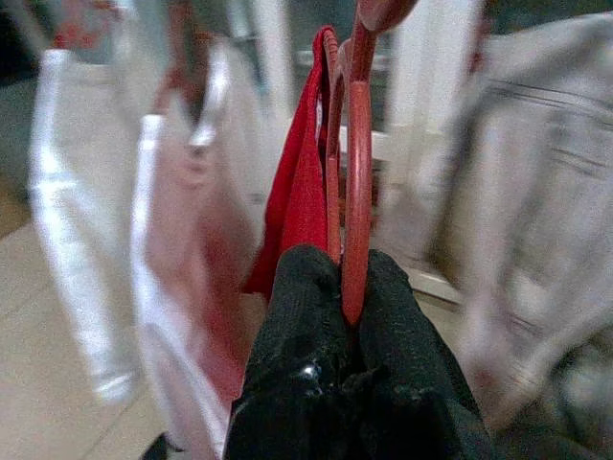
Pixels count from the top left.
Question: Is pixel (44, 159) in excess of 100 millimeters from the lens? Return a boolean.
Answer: True

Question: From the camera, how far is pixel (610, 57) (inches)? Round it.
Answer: 9 inches from the camera.

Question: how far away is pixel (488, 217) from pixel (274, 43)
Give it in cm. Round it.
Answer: Around 71 centimeters.

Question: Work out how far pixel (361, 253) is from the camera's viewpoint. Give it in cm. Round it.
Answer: About 7 centimeters from the camera.

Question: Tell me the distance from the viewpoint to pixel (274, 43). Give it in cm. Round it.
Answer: Around 87 centimeters.

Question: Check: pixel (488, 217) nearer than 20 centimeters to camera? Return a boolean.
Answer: False

